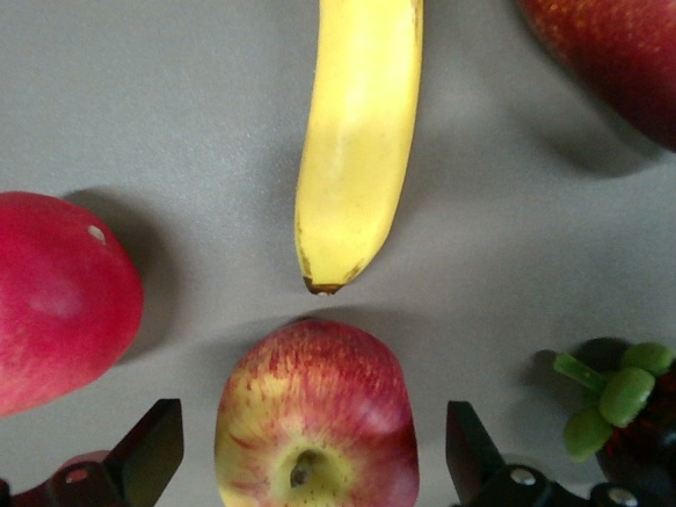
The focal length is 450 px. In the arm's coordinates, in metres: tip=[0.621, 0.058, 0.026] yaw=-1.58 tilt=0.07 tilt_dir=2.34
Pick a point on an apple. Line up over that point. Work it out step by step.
Apple: at (315, 432)
Going straight down, the gripper lands at: (314, 425)
Offset right in the picture: about 0.004 m
Offset up in the picture: about 0.014 m
Picture right, in the arm's axes = (cos(yaw), sin(yaw)) = (cos(-1.58), sin(-1.58)) = (-0.009, -1.000)
Picture up, in the arm's axes = (-sin(yaw), cos(yaw)) = (1.000, -0.009)
Move = offset right * picture right + offset up * picture up = 0.004 * (-0.009, -1.000) + 0.014 * (1.000, -0.009) = (0.014, -0.004) m
Target = tip + move = (0.621, 0.058) + (0.014, -0.004) = (0.635, 0.054) m
Length of the move = sqrt(0.014^2 + (-0.004)^2) = 0.015 m
Lined up before moving (within 0.02 m)? 0.015 < 0.02, so yes
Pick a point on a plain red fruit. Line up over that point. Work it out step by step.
Plain red fruit: at (38, 303)
Going straight down, the gripper lands at: (314, 425)
Offset right in the picture: about -0.076 m
Offset up in the picture: about 0.054 m
Picture right, in the arm's axes = (cos(yaw), sin(yaw)) = (cos(-1.58), sin(-1.58)) = (-0.009, -1.000)
Picture up, in the arm's axes = (-sin(yaw), cos(yaw)) = (1.000, -0.009)
Move = offset right * picture right + offset up * picture up = -0.076 * (-0.009, -1.000) + 0.054 * (1.000, -0.009) = (0.055, 0.076) m
Target = tip + move = (0.621, 0.058) + (0.055, 0.076) = (0.676, 0.134) m
Length of the move = sqrt(0.055^2 + 0.076^2) = 0.094 m
Lined up before moving (within 0.02 m)? 0.094 >= 0.02, so no
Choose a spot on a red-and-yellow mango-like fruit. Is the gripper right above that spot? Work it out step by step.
Red-and-yellow mango-like fruit: at (629, 55)
Going straight down, the gripper lands at: (314, 425)
Offset right in the picture: about 0.096 m
Offset up in the picture: about 0.122 m
Picture right, in the arm's axes = (cos(yaw), sin(yaw)) = (cos(-1.58), sin(-1.58)) = (-0.009, -1.000)
Picture up, in the arm's axes = (-sin(yaw), cos(yaw)) = (1.000, -0.009)
Move = offset right * picture right + offset up * picture up = 0.096 * (-0.009, -1.000) + 0.122 * (1.000, -0.009) = (0.121, -0.097) m
Target = tip + move = (0.621, 0.058) + (0.121, -0.097) = (0.742, -0.039) m
Length of the move = sqrt(0.121^2 + (-0.097)^2) = 0.155 m
Lined up (within 0.02 m)? 0.155 >= 0.02, so no
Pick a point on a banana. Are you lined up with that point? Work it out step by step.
Banana: at (355, 136)
Going straight down, the gripper lands at: (314, 425)
Offset right in the picture: about 0.017 m
Offset up in the picture: about 0.102 m
Picture right, in the arm's axes = (cos(yaw), sin(yaw)) = (cos(-1.58), sin(-1.58)) = (-0.009, -1.000)
Picture up, in the arm's axes = (-sin(yaw), cos(yaw)) = (1.000, -0.009)
Move = offset right * picture right + offset up * picture up = 0.017 * (-0.009, -1.000) + 0.102 * (1.000, -0.009) = (0.102, -0.018) m
Target = tip + move = (0.621, 0.058) + (0.102, -0.018) = (0.723, 0.040) m
Length of the move = sqrt(0.102^2 + (-0.018)^2) = 0.104 m
Lined up (within 0.02 m)? 0.104 >= 0.02, so no
